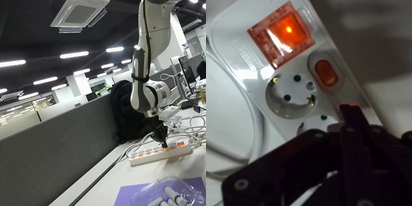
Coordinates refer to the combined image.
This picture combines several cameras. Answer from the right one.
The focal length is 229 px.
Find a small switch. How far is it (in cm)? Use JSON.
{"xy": [326, 73], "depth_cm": 16.8}
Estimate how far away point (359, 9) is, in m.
0.188
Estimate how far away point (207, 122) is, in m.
0.222
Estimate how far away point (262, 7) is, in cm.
14.8
